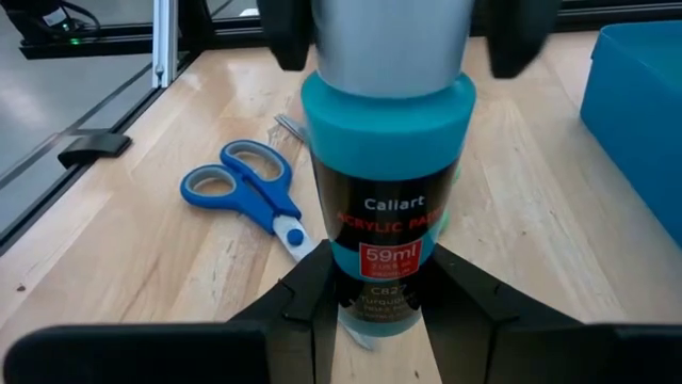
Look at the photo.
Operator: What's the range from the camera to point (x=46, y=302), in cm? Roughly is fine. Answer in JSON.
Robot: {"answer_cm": 20}
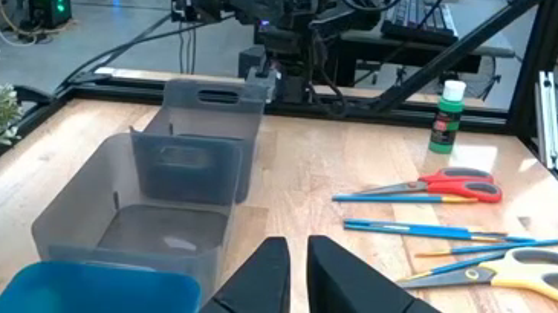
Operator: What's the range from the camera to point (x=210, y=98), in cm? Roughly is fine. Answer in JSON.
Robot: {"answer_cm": 69}
